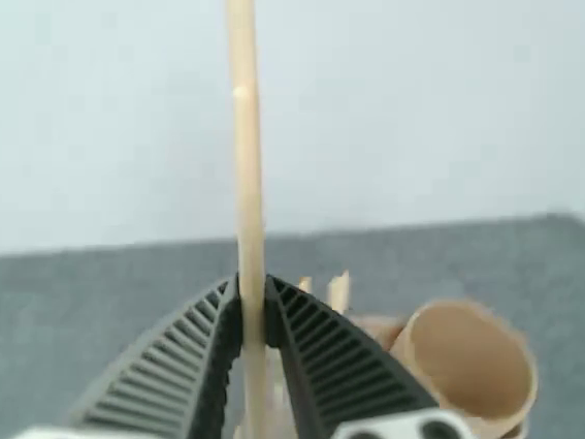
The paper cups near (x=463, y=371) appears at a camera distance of 31.1cm.
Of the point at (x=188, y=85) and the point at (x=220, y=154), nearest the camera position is the point at (x=188, y=85).
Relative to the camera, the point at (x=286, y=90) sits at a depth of 40.4cm.
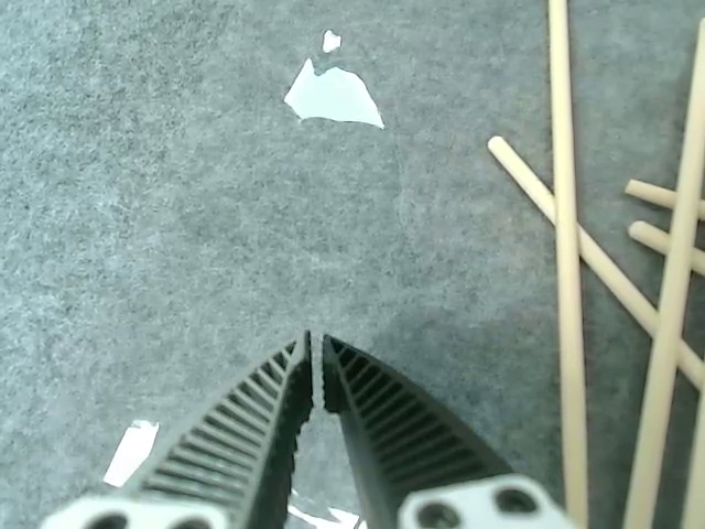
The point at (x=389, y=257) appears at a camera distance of 14.8cm.
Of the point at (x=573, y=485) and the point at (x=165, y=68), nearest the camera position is the point at (x=573, y=485).
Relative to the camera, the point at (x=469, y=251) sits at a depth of 14.4cm.
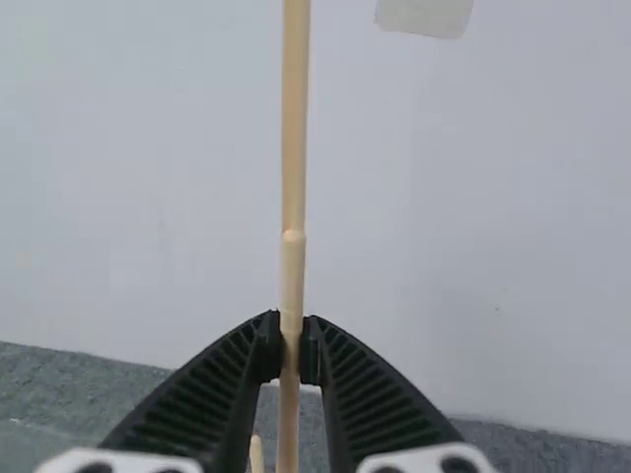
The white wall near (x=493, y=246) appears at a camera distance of 34.4cm.
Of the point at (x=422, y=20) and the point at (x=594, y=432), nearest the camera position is the point at (x=422, y=20).
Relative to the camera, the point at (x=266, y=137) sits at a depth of 32.6cm.
